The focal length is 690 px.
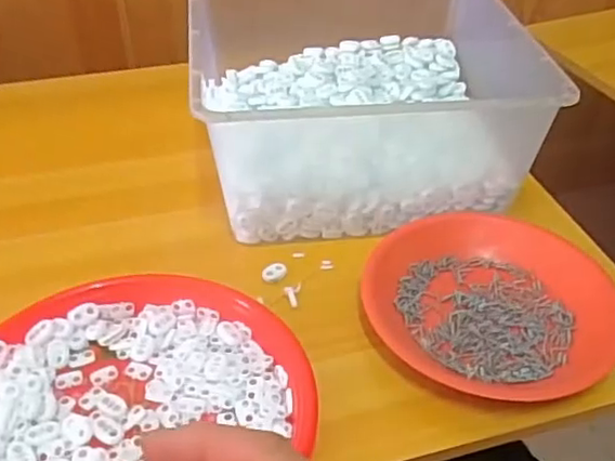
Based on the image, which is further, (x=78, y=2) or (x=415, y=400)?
(x=78, y=2)

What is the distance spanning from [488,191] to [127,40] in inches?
24.22

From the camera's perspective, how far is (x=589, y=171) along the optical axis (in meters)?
1.510

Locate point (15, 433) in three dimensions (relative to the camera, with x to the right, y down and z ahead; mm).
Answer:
(-184, 128, 439)

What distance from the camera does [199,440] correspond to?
0.234 meters

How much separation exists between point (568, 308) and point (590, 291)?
22 millimetres

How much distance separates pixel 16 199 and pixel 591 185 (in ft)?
4.079

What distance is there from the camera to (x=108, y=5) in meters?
0.955

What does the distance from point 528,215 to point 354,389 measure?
0.818 ft

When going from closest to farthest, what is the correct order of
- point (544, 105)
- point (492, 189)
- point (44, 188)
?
point (544, 105) → point (492, 189) → point (44, 188)

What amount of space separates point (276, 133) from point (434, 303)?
9.42 inches

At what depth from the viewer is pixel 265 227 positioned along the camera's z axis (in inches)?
23.15

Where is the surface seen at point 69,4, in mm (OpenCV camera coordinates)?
(-321, -305, 946)

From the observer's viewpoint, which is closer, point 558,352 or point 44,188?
point 558,352

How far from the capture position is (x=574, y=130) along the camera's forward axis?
4.916 feet

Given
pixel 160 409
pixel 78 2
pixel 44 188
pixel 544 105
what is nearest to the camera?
pixel 160 409

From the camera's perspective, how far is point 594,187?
150.8 centimetres

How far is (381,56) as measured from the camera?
726 mm

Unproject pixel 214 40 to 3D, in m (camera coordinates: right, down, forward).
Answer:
(-0.095, -0.195, 0.716)

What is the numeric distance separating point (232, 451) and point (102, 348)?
29.6 centimetres

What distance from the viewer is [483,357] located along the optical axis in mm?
500

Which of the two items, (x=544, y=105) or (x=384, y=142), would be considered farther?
(x=384, y=142)

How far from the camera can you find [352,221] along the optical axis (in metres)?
0.594
